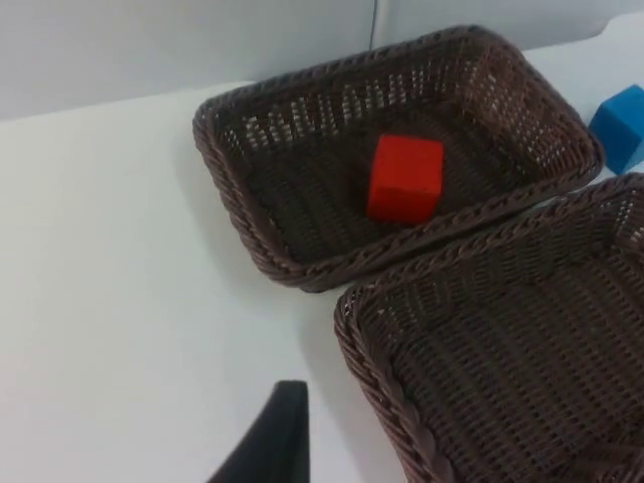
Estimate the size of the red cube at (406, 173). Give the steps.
Physical size ≈ 6.8 cm
Edges: (401, 223), (411, 137)
Size in the image = √((411 - 401)² + (223 - 137)²) = 87 px
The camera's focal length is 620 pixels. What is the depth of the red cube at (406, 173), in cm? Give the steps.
Depth = focal length × physical size / size in the image = 620 × 6.8 / 87 = 48.5 cm
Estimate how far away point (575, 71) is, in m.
0.640
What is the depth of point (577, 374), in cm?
44.1
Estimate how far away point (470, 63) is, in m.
0.565
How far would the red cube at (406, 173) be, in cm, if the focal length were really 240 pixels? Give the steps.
Depth = focal length × physical size / size in the image = 240 × 6.8 / 87 = 18.8 cm
